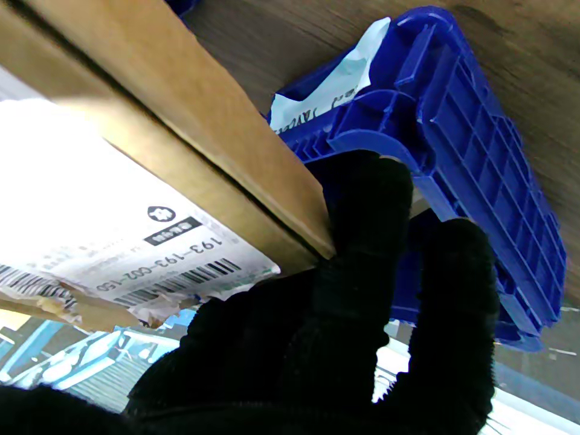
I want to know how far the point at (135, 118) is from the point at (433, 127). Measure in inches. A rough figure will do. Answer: They're about 7 inches apart.
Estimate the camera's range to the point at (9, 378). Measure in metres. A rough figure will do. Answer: 0.27 metres from the camera.
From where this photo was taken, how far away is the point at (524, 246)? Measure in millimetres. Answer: Depth: 282 millimetres.
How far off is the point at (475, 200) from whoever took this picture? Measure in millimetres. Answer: The camera is 238 millimetres from the point at (475, 200).
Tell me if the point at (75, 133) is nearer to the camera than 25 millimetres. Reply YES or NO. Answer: NO
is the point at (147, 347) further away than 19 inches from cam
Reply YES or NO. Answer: NO
